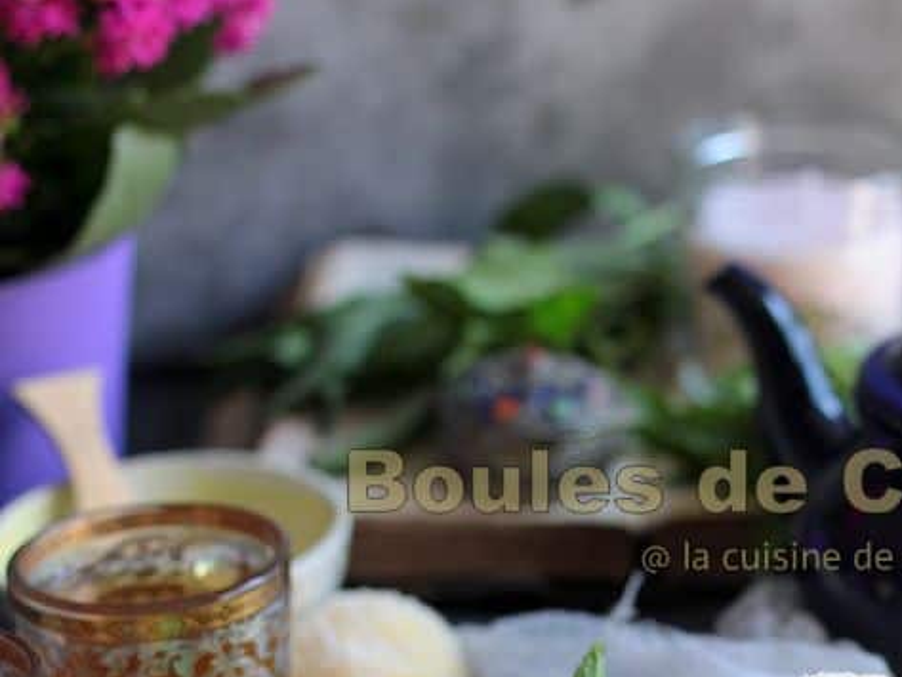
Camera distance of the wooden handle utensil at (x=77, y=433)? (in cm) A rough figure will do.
about 73cm
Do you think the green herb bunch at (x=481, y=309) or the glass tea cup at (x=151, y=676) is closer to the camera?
the glass tea cup
